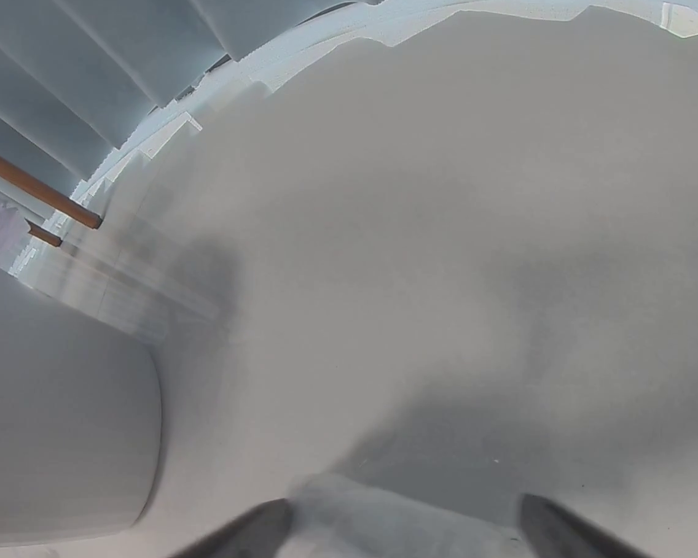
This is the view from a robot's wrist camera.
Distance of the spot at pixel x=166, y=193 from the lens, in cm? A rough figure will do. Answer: roughly 44 cm
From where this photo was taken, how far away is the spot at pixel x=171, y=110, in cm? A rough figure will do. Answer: roughly 56 cm
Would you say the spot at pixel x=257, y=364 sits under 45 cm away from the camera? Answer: yes
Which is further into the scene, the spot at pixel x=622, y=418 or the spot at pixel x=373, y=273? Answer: the spot at pixel x=373, y=273
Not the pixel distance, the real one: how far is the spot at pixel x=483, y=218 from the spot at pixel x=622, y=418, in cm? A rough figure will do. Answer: roughly 13 cm
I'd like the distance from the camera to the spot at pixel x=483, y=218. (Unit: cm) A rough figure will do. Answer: roughly 18 cm
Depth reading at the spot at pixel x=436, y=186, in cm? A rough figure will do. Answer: roughly 21 cm
